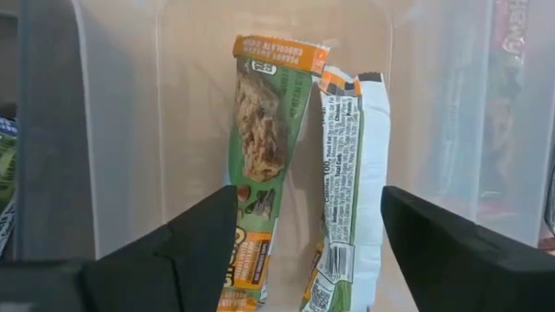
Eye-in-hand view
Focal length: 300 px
How much further away from here is the translucent white bin seen at column 124, row 129 than pixel column 50, row 284?
A. 22.4 cm
B. 11.0 cm

B. 11.0 cm

I want to know how far pixel column 158, row 247 is from the camera.
A. 20.5 cm
B. 11.4 cm
C. 6.4 cm

C. 6.4 cm

Pixel column 554, row 229 is how far from the camera?
A. 2.3 cm
B. 8.3 cm
C. 4.4 cm
D. 15.5 cm

D. 15.5 cm

